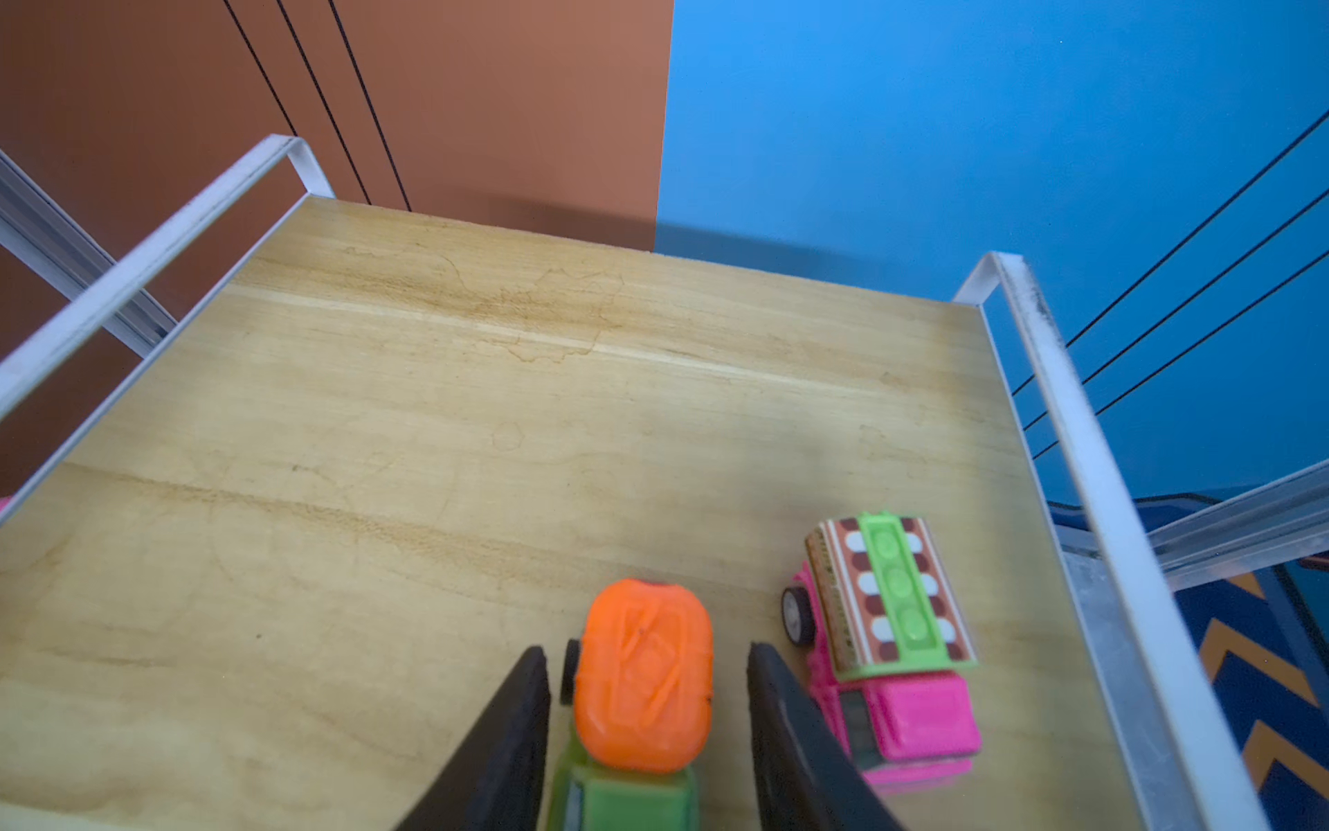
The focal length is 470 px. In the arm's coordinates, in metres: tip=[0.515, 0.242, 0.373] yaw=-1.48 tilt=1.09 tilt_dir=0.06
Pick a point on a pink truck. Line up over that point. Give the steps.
Pink truck: at (891, 646)
Where the gripper would land: (652, 671)
Gap right in the picture ≈ 0.046 m
Gap up in the picture ≈ 0.003 m
Picture right, in the arm's axes = (cos(yaw), sin(yaw)) = (cos(-1.48), sin(-1.48)) = (0.091, -0.996)
Picture up, in the arm's axes = (-sin(yaw), cos(yaw)) = (0.996, 0.091)
Move = gap right * picture right + gap up * picture up = 0.046 * (0.091, -0.996) + 0.003 * (0.996, 0.091) = (0.007, -0.046) m
Target = tip + move = (0.515, 0.242) + (0.007, -0.046) = (0.522, 0.196) m
Length of the move = sqrt(0.007^2 + (-0.046)^2) = 0.047 m
Lined up to begin with (within 0.02 m)? 0.047 >= 0.02, so no
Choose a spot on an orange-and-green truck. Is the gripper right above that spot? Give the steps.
Orange-and-green truck: at (642, 675)
Where the gripper would land: (652, 671)
Gap right in the picture ≈ -0.002 m
Gap up in the picture ≈ -0.003 m
Picture right, in the arm's axes = (cos(yaw), sin(yaw)) = (cos(-1.48), sin(-1.48)) = (0.091, -0.996)
Picture up, in the arm's axes = (-sin(yaw), cos(yaw)) = (0.996, 0.091)
Move = gap right * picture right + gap up * picture up = -0.002 * (0.091, -0.996) + (-0.003) * (0.996, 0.091) = (-0.003, 0.002) m
Target = tip + move = (0.515, 0.242) + (-0.003, 0.002) = (0.512, 0.244) m
Length of the move = sqrt((-0.003)^2 + 0.002^2) = 0.004 m
Lined up (within 0.02 m)? 0.004 < 0.02, so yes
